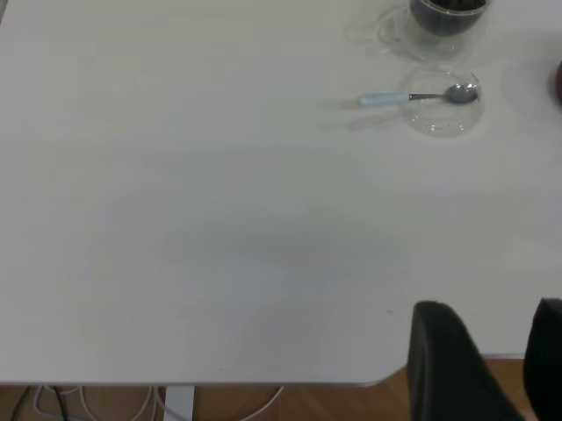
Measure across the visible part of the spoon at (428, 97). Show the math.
Physical span ≈ 12.3 cm
Opposite edges: (360, 105), (476, 92)
Span in pixels = √((476 - 360)² + (105 - 92)²) = 117 px
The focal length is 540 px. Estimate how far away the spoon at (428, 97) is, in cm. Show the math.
Depth = focal length × physical span / span in pixels = 540 × 12.3 / 117 = 56.8 cm
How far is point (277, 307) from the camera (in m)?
0.471
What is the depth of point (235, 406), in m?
1.062
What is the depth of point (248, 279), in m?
0.480
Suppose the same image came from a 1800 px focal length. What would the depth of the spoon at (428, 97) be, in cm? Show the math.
Depth = focal length × physical span / span in pixels = 1800 × 12.3 / 117 = 189.2 cm
